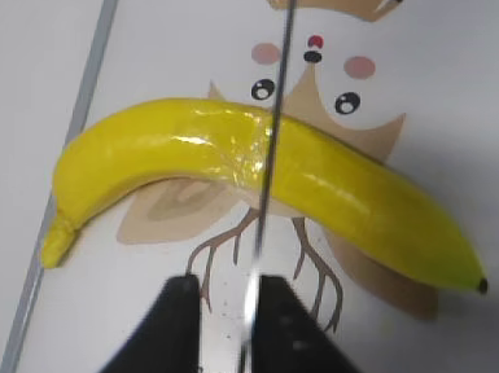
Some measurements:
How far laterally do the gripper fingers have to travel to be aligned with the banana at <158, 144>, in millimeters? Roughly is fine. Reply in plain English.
25 mm to the left to line up with the banana at <158, 144>.
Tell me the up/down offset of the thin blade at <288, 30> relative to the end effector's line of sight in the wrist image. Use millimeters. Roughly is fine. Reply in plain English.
Move 25 mm up.
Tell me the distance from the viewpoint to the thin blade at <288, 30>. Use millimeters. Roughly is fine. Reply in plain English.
The thin blade at <288, 30> sits about 288 mm away.
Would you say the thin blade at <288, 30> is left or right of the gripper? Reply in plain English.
I'm going with right.
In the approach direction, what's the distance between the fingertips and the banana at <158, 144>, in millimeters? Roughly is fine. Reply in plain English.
It's 143 mm.
